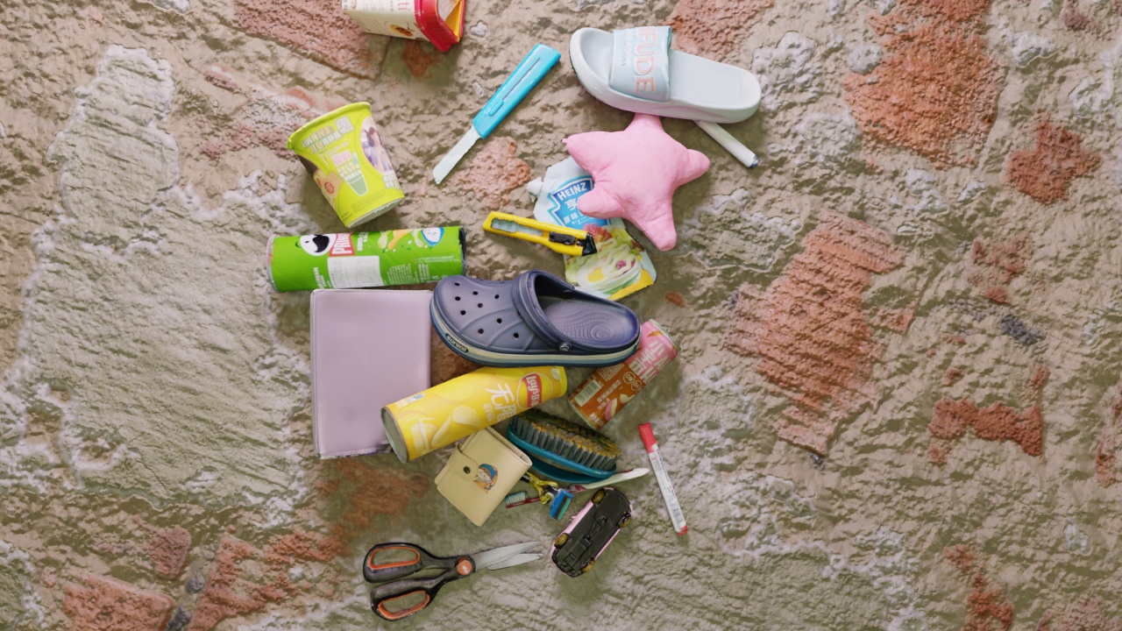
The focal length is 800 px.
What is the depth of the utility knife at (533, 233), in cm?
99.2
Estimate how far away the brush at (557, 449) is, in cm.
99.4
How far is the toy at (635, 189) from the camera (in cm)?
97.8
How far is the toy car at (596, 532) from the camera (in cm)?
100.2
